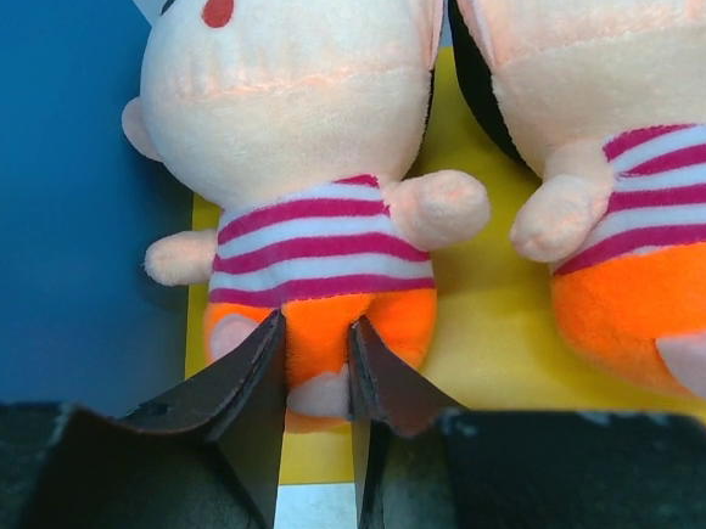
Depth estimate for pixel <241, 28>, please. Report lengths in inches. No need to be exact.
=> 6 in
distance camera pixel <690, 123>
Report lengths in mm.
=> 134 mm
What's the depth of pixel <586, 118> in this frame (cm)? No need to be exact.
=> 14 cm
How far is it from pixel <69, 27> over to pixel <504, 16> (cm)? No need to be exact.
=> 15 cm
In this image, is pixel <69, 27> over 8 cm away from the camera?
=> Yes
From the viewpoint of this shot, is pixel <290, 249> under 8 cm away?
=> No
